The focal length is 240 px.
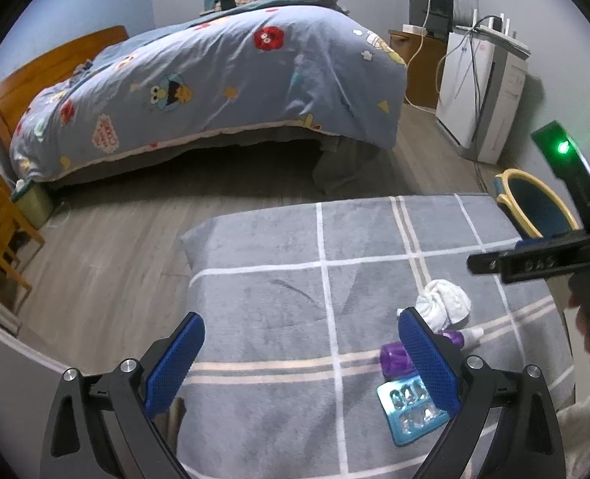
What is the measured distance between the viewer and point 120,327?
18.51 inches

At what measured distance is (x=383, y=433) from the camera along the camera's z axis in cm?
16.3

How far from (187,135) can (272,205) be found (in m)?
0.34

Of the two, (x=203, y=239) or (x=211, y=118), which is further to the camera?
(x=211, y=118)

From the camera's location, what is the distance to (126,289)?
1.765 ft

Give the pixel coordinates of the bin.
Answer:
[536, 207]

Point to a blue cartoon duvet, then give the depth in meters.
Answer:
(223, 82), 0.522 meters

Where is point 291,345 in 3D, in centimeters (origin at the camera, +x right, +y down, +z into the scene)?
(-0.5, 10.7, 23.2)

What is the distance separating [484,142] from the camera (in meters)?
0.77

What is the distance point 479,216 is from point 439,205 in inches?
3.13

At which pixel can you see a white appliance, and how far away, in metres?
(484, 99), 0.619 metres

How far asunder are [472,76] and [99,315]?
1546mm

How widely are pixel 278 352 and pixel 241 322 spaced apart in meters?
0.05

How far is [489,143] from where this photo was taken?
2.501 feet

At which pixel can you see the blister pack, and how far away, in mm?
(408,409), 167 mm

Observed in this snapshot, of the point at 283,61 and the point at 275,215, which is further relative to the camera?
the point at 283,61

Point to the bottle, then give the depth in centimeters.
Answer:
[395, 357], 19.1 centimeters

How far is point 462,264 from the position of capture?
275mm

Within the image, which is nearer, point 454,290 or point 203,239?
point 454,290

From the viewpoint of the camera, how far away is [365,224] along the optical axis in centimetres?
32.7

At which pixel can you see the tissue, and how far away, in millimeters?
[446, 301], 227 millimeters

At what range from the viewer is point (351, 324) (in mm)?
242

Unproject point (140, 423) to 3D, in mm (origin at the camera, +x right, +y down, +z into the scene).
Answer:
(-42, 48, 40)
